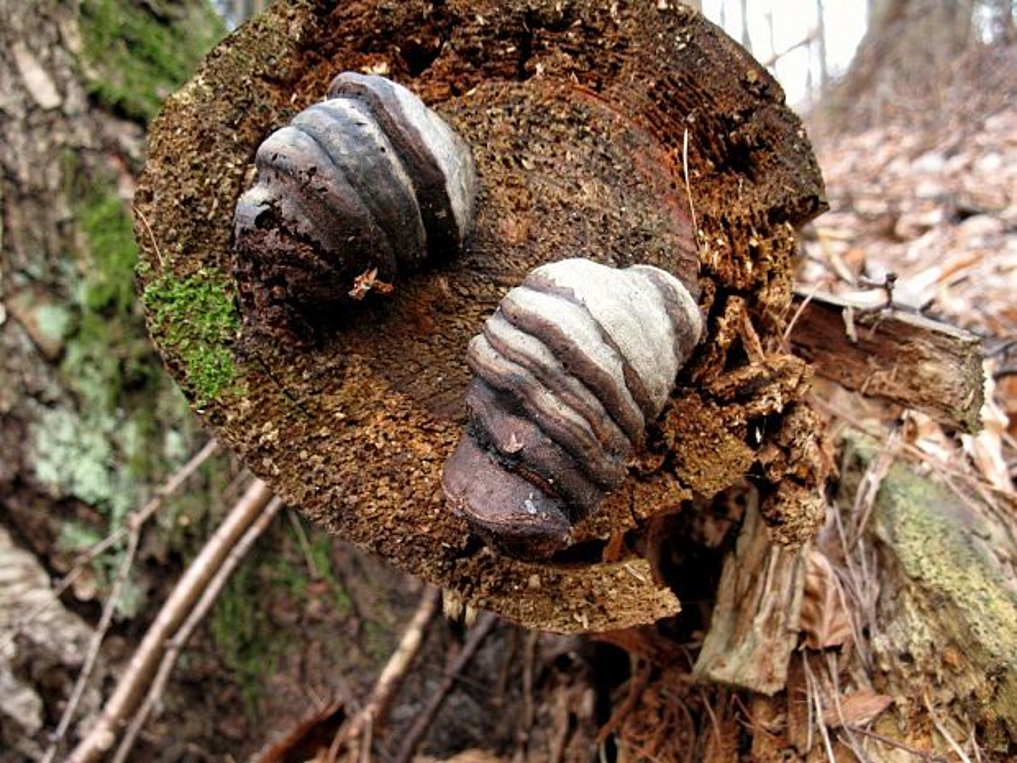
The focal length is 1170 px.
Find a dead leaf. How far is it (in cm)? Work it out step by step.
Location: (824, 606)
Endpoints: (816, 550), (829, 647)
Apparent size = sqrt((829 - 816)^2 + (647 - 550)^2) = 98 px
Actual size ≈ 4.7 cm
Distance = focal length * actual size / apparent size = 1170 * 4.7 / 98 = 56.1 cm
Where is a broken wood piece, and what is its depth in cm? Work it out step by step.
Location: (755, 612)
Endpoints: (742, 688), (755, 502)
Apparent size = sqrt((755 - 742)^2 + (688 - 502)^2) = 186 px
Actual size ≈ 8.8 cm
Distance = focal length * actual size / apparent size = 1170 * 8.8 / 186 = 55.4 cm
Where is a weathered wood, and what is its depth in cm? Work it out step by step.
Location: (893, 356)
Endpoints: (798, 319), (983, 392)
Apparent size = sqrt((983 - 798)^2 + (392 - 319)^2) = 199 px
Actual size ≈ 9.5 cm
Distance = focal length * actual size / apparent size = 1170 * 9.5 / 199 = 55.9 cm
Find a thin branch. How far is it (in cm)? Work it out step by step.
Location: (389, 678)
Endpoints: (333, 760), (440, 589)
Apparent size = sqrt((440 - 333)^2 + (760 - 589)^2) = 202 px
Actual size ≈ 11.9 cm
Distance = focal length * actual size / apparent size = 1170 * 11.9 / 202 = 68.9 cm
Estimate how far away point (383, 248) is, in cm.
45.4
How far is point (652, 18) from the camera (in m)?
0.493
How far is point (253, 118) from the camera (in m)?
0.497
